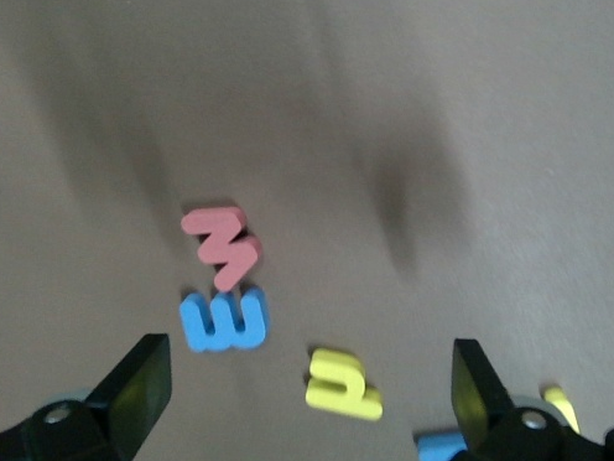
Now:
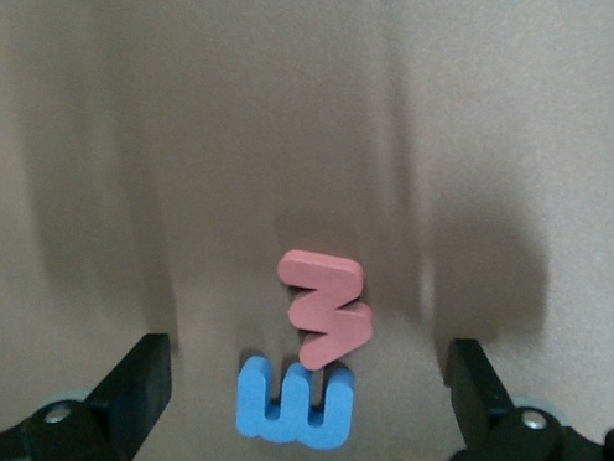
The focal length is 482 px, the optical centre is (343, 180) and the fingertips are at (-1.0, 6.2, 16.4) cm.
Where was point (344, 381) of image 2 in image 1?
[252, 295]
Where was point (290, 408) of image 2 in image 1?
[220, 324]
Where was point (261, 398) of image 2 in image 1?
[200, 321]
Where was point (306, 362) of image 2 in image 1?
[221, 287]
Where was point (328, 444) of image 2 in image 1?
[253, 342]
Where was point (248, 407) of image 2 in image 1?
[193, 330]
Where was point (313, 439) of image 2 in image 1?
[242, 342]
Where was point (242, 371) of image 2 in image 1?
[180, 303]
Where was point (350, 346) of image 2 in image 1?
[245, 268]
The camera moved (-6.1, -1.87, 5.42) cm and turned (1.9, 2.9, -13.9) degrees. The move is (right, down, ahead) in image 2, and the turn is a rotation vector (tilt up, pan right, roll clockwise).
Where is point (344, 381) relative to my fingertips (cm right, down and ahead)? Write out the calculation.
Same point in image 1: (252, 295)
Lens distortion: small
Corrected for the turn = (252, 295) rotated by (-1.9, -2.9, 13.9) degrees = (198, 285)
Disparity in x = 198 - 344 = -146 px
Pixels from centre = 198 - 343 = -145 px
Depth = (focal length × move right - pixels from centre × move ahead) / disparity = (482 × (-6.1) - (-145) × 5.42) / (-146) = (-2940.2 - (-785.9)) / (-146) = -2154.3 / (-146) = 14.8 cm
Right of the camera = (x - centre x) × depth / focal length = (344 - 343) × 14.8 / 482 = 0.0 cm
Down from the camera = (y - centre y) × depth / focal length = (381 - 180) × 14.8 / 482 = 6.2 cm
From the fingertips = (right, down, depth) - fingertips = (0.0, 6.2, 14.8) - (-1.0, 6.2, 16.4) = (1.0, 0.0, -1.6) cm
Between the fingers? yes
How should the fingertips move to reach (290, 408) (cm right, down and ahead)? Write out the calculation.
Same point in image 1: (220, 324)
Lens distortion: small
Corrected for the turn = (220, 324) rotated by (-1.9, -2.9, 13.9) degrees = (159, 306)
Disparity in x = 159 - 290 = -131 px
Pixels from centre = 159 - 343 = -184 px
Depth = (focal length × move right - pixels from centre × move ahead) / disparity = (482 × (-6.1) - (-184) × 5.42) / (-131) = (-2940.2 - (-997.28)) / (-131) = -1942.92 / (-131) = 14.8 cm
Right of the camera = (x - centre x) × depth / focal length = (290 - 343) × 14.8 / 482 = -1.6 cm
Down from the camera = (y - centre y) × depth / focal length = (408 - 180) × 14.8 / 482 = 7.0 cm
From the fingertips = (right, down, depth) - fingertips = (-1.6, 7.0, 14.8) - (-1.0, 6.2, 16.4) = (-0.6, 0.8, -1.6) cm
Between the fingers? yes
